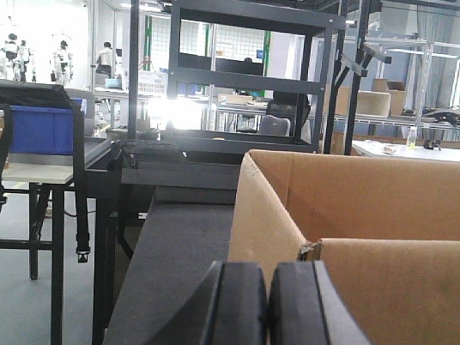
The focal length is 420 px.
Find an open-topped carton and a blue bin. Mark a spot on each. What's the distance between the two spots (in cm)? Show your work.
Open-topped carton: pixel (426, 305), depth ≈ 23.9 cm
Blue bin: pixel (39, 125), depth ≈ 151.1 cm
Gap in the image plane ≈ 89.7 cm
Depth gap = 151.1 - 23.9 = 127.2 cm
Total distance = √(gap in the image plane² + depth gap²) = √(89.7² + 127.2²) = 155.6 cm
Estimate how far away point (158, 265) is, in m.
0.769
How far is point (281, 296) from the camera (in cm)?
8.5
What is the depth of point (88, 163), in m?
1.573
